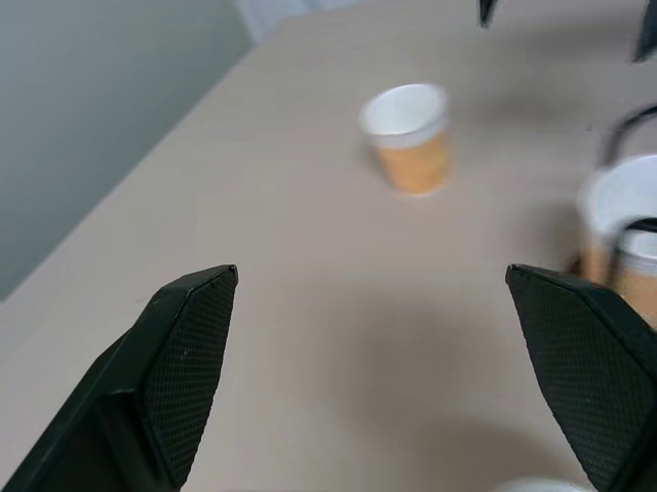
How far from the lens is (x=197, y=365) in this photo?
0.075 metres

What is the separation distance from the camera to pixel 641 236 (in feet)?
0.581

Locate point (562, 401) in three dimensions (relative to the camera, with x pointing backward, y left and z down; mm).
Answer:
(-80, -46, 31)

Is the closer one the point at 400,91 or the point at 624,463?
the point at 624,463

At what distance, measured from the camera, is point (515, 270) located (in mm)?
102

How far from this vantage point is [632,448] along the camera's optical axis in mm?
61

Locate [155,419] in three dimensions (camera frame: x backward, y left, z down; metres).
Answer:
(-0.061, 0.026, 0.026)

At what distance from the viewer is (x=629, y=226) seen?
0.174m

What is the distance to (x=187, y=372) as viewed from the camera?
0.071 metres

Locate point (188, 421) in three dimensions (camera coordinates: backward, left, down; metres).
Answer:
(-0.071, 0.025, 0.031)

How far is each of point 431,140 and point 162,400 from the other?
321 millimetres

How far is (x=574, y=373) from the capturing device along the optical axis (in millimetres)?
75

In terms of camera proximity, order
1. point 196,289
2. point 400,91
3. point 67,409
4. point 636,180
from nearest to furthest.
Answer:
point 67,409 → point 196,289 → point 636,180 → point 400,91

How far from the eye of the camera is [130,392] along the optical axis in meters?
0.057

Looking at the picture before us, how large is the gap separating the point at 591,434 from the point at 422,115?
0.315 meters

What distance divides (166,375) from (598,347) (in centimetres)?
7.2

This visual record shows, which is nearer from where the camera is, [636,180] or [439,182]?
[636,180]

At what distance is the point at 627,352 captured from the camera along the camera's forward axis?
62 mm

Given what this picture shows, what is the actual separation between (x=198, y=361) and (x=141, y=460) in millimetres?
19

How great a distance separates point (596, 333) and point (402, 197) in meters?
0.334

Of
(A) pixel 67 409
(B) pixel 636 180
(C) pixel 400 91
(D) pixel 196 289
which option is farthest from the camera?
(C) pixel 400 91

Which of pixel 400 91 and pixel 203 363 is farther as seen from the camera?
pixel 400 91
